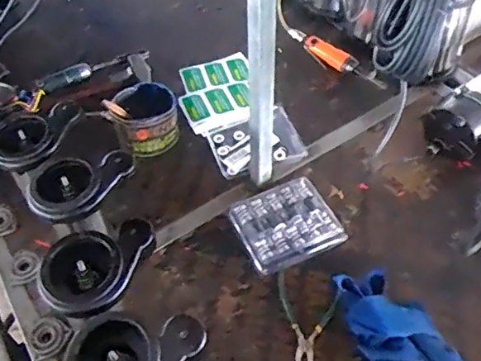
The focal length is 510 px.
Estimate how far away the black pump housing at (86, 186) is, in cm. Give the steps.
Opposite edges: (26, 189), (134, 171)
Actual size across the line of sight ≈ 17.1 cm
Apparent size = √((134 - 26)² + (189 - 171)²) = 109 px
Depth = focal length × actual size / apparent size = 510 × 17.1 / 109 = 80.0 cm
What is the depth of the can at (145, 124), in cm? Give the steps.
Opposite edges: (145, 82), (145, 157)
Actual size across the line of sight ≈ 15.6 cm
Apparent size = 157 - 82 = 75 px
Depth = focal length × actual size / apparent size = 510 × 15.6 / 75 = 106.1 cm
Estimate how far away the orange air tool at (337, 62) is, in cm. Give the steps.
Opposite edges: (288, 34), (387, 86)
Actual size across the line of sight ≈ 26.3 cm
Apparent size = √((387 - 288)² + (86 - 34)²) = 112 px
Depth = focal length × actual size / apparent size = 510 × 26.3 / 112 = 119.8 cm
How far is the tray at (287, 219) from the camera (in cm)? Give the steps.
Opposite edges: (243, 244), (329, 206)
Actual size across the line of sight ≈ 16.7 cm
Apparent size = √((329 - 243)² + (244 - 206)²) = 94 px
Depth = focal length × actual size / apparent size = 510 × 16.7 / 94 = 90.6 cm
